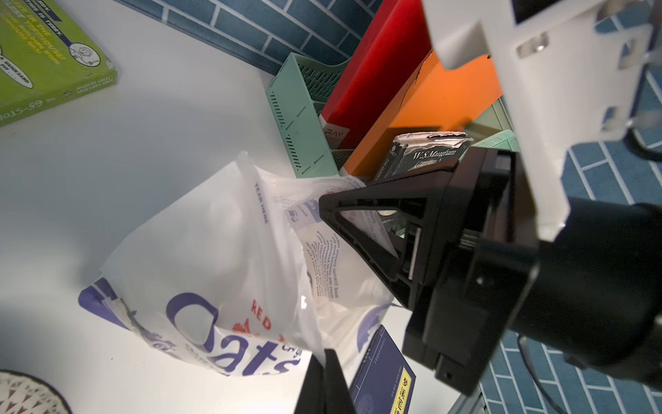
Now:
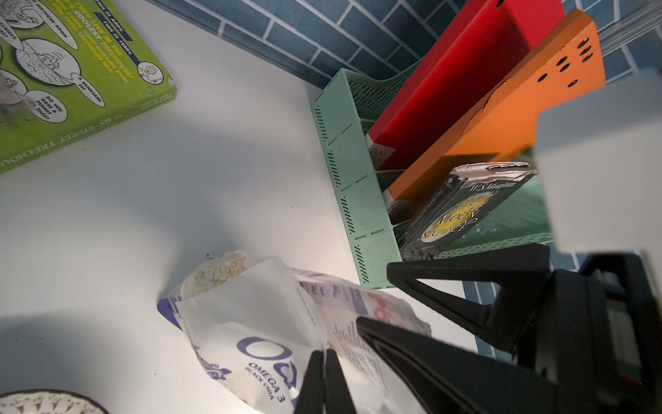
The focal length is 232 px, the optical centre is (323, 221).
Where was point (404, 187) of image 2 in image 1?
[358, 162]
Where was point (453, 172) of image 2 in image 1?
[395, 140]
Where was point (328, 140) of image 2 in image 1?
[285, 125]
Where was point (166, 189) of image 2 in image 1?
[113, 173]
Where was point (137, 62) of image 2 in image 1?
[68, 43]
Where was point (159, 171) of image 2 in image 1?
[104, 156]
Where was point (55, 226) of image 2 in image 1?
out of view
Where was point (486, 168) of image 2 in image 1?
[427, 137]
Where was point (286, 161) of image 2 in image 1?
[243, 146]
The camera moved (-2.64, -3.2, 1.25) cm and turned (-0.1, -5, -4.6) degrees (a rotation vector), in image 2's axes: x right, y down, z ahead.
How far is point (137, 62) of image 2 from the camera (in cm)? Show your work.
In image 1: (68, 43)
Lens distortion: small, but non-square pixels can throw off triangulation
Depth: about 23.8 cm
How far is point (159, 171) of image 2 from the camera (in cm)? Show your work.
In image 1: (104, 156)
Lens distortion: small
Without the rotation = (104, 156) rotated by (0.1, 5, 4.6) degrees = (145, 145)
Disparity in y = 145 - 171 = -26 px
Pixels from centre = 145 - 221 = -76 px
Depth = (focal length * move down - pixels from centre * move ahead) / disparity = (232 * (-3.2) - (-76) * 1.25) / (-26) = (-742.4 - (-95)) / (-26) = -647.4 / (-26) = 24.9 cm
